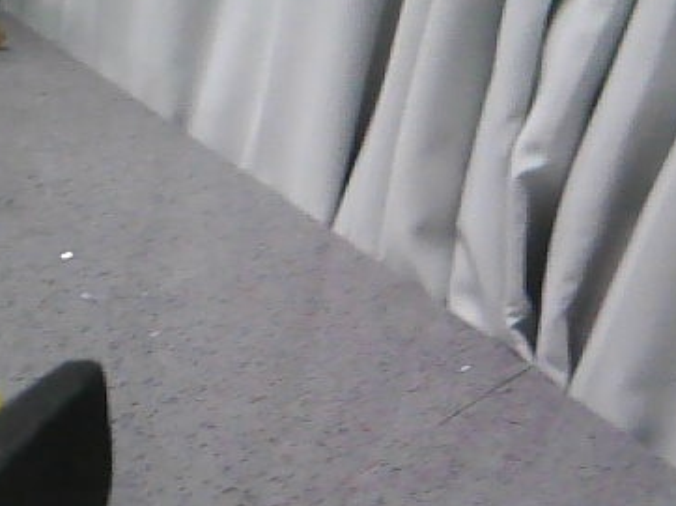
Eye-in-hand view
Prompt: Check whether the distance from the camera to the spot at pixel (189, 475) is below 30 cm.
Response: nope

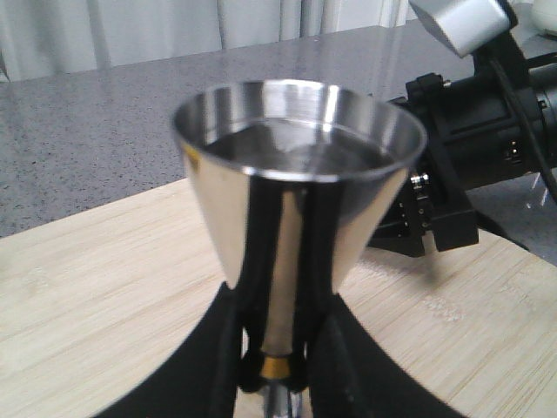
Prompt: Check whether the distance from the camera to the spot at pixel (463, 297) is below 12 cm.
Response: nope

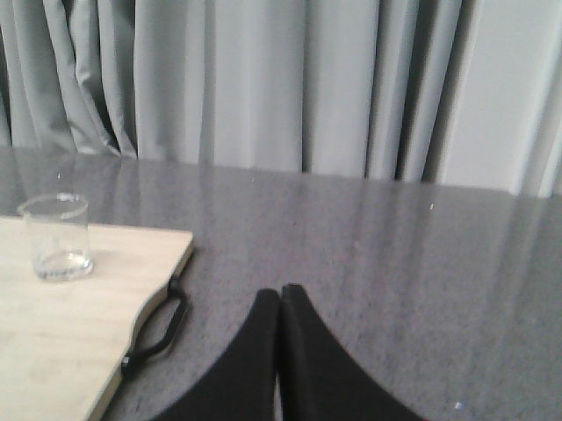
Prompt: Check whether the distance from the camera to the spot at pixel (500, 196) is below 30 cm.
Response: nope

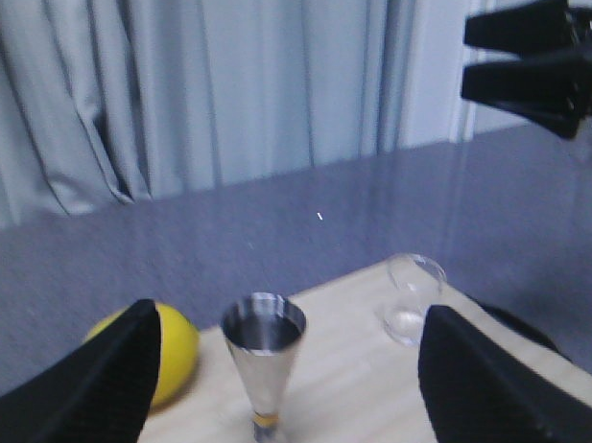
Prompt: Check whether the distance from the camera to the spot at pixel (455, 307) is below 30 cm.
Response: nope

